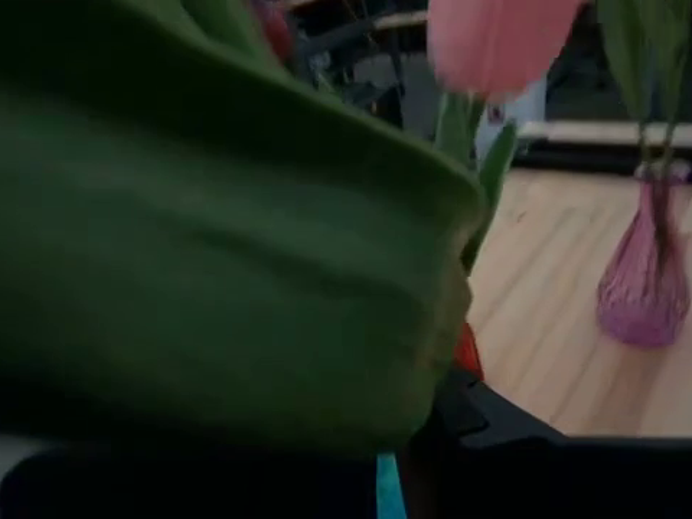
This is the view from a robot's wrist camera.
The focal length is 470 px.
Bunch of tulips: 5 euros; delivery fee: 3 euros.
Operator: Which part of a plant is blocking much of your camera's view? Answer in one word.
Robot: Leaf
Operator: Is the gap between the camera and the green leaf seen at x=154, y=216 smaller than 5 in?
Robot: yes
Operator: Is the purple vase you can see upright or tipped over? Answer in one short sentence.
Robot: The purple vase is upright.
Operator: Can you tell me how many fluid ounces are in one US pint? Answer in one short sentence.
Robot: One US pint is 16 US fluid ounces.
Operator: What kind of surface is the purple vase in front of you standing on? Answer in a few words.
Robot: A light wooden surface
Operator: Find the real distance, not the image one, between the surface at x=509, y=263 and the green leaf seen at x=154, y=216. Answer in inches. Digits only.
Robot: 20
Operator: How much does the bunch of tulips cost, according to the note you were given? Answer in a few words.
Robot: 5 euros
